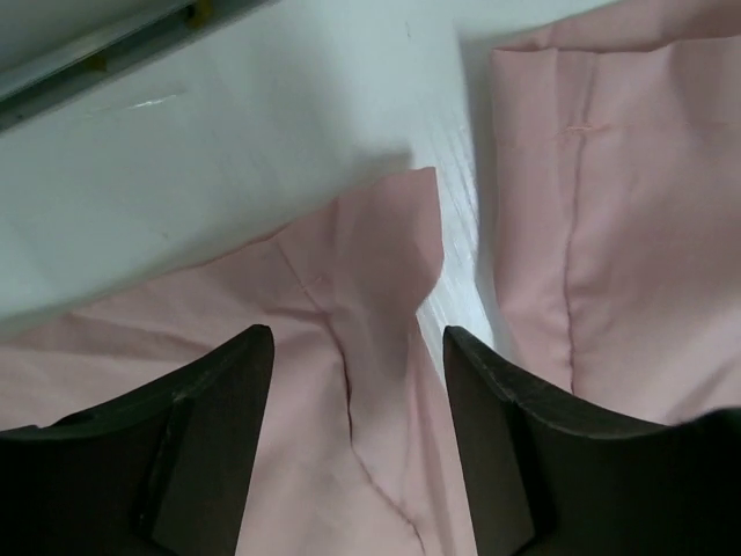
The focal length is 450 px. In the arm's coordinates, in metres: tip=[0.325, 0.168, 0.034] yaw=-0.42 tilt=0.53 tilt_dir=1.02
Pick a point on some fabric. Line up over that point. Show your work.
Fabric: pixel (356, 477)
Going straight down, the gripper lands at: (354, 319)
Gap right in the image ≈ -0.001 m
Gap up in the image ≈ -0.075 m
Image right, in the arm's axes = (cos(yaw), sin(yaw)) = (cos(-0.42), sin(-0.42)) = (0.913, -0.408)
Image up, in the arm's axes = (-sin(yaw), cos(yaw)) = (0.408, 0.913)
Move = gap right · image right + gap up · image up = -0.001 · (0.913, -0.408) + (-0.075) · (0.408, 0.913) = (-0.032, -0.068) m
Target = tip + move = (0.325, 0.168) + (-0.032, -0.068) = (0.293, 0.100) m
Length of the move = √((-0.032)² + (-0.068)²) = 0.075 m
Lined up to begin with (within 0.02 m)? 0.075 ≥ 0.02, so no
